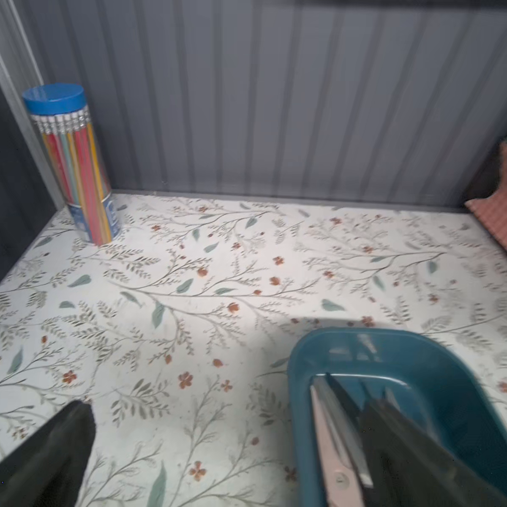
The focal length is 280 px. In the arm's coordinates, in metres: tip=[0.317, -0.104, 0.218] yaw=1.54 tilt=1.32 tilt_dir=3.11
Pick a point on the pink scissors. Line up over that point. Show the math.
Pink scissors: at (337, 434)
Going straight down, the gripper lands: below the picture
Gap right in the picture ≈ 0.105 m
Gap up in the picture ≈ 0.054 m
Picture right, in the arm's axes = (cos(yaw), sin(yaw)) = (cos(1.54), sin(1.54)) = (0.031, 1.000)
Picture up, in the arm's axes = (-sin(yaw), cos(yaw)) = (-1.000, 0.031)
Move = gap right * picture right + gap up * picture up = 0.105 * (0.031, 1.000) + 0.054 * (-1.000, 0.031) = (-0.051, 0.107) m
New position = tip + move = (0.317, -0.104) + (-0.051, 0.107) = (0.266, 0.003) m
Distance to move = sqrt((-0.051)^2 + 0.107^2) = 0.119 m
Already lined up (within 0.02 m)? 0.119 >= 0.02, so no
